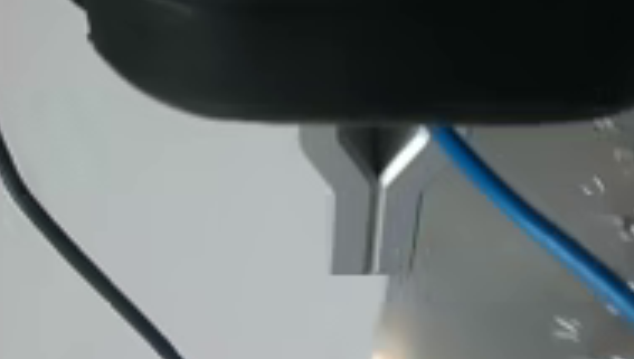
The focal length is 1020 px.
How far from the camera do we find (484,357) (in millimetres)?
266

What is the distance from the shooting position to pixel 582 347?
26.0 cm

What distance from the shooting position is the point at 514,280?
0.272 metres

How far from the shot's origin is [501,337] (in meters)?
0.267

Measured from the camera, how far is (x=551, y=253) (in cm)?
25.4

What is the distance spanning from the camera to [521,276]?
0.890ft

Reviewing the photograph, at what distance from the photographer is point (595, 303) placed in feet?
0.863

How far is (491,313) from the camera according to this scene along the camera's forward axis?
0.886 feet

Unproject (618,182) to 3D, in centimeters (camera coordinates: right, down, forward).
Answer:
(8.0, 0.1, 27.4)

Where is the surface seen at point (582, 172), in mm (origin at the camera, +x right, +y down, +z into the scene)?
(72, -2, 278)

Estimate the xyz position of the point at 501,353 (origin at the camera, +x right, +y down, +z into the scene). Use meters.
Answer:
(0.048, 0.045, 0.265)

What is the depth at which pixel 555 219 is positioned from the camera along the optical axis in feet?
0.905
